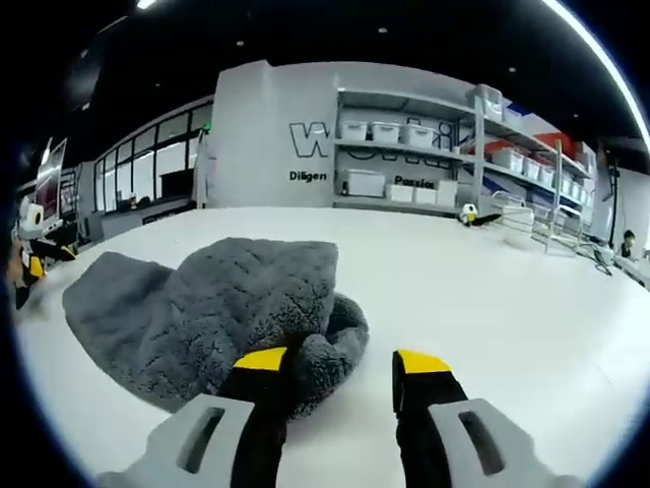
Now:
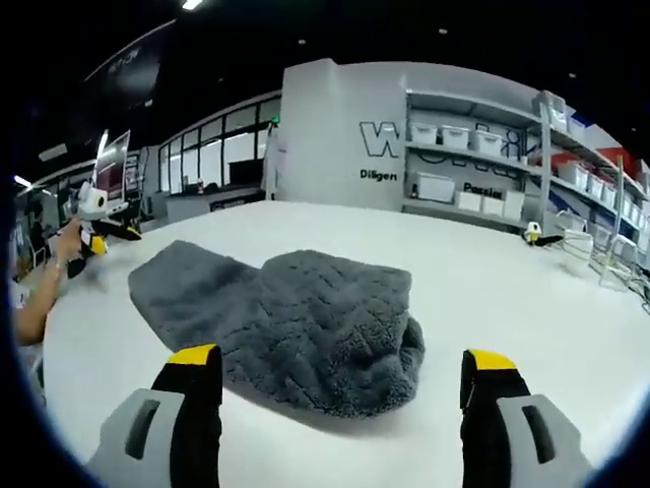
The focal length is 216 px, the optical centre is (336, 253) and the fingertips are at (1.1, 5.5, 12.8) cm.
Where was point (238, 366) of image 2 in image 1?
[161, 377]
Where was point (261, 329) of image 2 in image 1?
[177, 331]
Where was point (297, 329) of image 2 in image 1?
[212, 325]
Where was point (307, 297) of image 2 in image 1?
[222, 288]
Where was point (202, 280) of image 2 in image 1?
[129, 290]
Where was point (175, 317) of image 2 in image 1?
[103, 333]
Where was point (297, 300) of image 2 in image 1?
[212, 293]
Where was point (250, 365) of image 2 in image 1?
[174, 374]
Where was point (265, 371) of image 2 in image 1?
[189, 378]
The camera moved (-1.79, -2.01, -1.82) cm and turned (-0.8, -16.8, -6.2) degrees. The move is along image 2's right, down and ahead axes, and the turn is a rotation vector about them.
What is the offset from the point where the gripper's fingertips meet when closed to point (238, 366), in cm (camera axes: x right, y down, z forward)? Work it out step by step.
Same point in image 1: (161, 377)
Lens distortion: too large to triangulate
Depth ~ 14.3 cm
Right of the camera ~ -7.9 cm
Down from the camera ~ 9.1 cm
From the fingertips = (right, down, depth) - fingertips = (-7.9, 9.1, 14.3) - (1.1, 5.5, 12.8) = (-9.0, 3.6, 1.5) cm
Between the fingers? no
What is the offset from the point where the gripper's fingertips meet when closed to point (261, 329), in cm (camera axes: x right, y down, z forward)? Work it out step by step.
Same point in image 1: (177, 331)
Lens distortion: too large to triangulate
Depth ~ 15.4 cm
Right of the camera ~ -5.9 cm
Down from the camera ~ 6.0 cm
From the fingertips = (right, down, depth) - fingertips = (-5.9, 6.0, 15.4) - (1.1, 5.5, 12.8) = (-7.0, 0.5, 2.6) cm
Between the fingers? no
